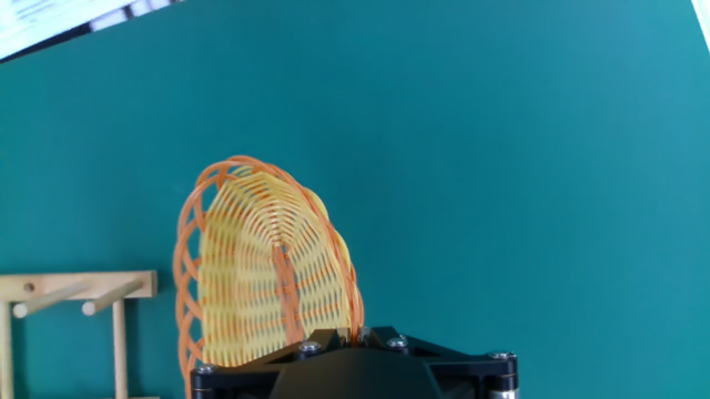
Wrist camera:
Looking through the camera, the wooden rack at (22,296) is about 42.2 cm away.
